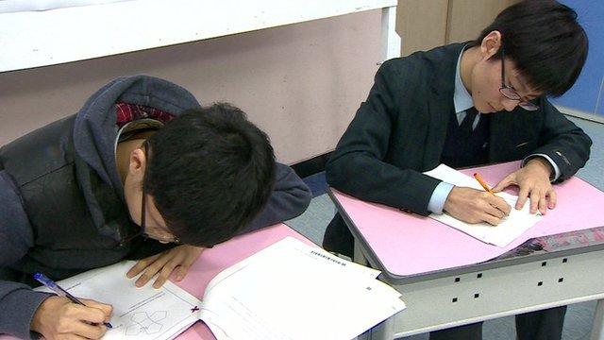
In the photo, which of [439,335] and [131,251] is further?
[439,335]

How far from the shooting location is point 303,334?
79 centimetres

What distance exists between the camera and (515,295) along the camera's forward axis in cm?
110

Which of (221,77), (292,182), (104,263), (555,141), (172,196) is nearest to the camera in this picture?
(172,196)

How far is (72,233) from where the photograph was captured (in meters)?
0.87

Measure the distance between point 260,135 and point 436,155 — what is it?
722 mm

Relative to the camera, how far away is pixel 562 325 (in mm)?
1371

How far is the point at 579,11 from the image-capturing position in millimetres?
3238

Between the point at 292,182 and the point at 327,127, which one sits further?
the point at 327,127

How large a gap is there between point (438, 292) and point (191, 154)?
2.01 ft

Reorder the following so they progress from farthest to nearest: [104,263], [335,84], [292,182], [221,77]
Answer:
[335,84] > [221,77] > [292,182] > [104,263]

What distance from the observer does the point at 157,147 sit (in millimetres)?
729

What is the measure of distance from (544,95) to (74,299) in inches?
43.6

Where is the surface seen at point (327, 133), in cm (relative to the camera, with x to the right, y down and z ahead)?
(14, -20, 275)

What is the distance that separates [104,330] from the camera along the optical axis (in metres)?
0.80

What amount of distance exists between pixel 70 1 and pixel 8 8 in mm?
148

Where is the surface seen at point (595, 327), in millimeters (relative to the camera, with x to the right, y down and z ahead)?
(760, 408, 1300)

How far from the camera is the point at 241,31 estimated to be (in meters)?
1.62

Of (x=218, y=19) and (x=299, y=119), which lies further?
(x=299, y=119)

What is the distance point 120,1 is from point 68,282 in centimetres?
85

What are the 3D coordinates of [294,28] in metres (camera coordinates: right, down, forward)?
(-0.03, -0.66, 2.36)

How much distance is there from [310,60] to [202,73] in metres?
0.60

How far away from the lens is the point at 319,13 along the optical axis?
1764 millimetres
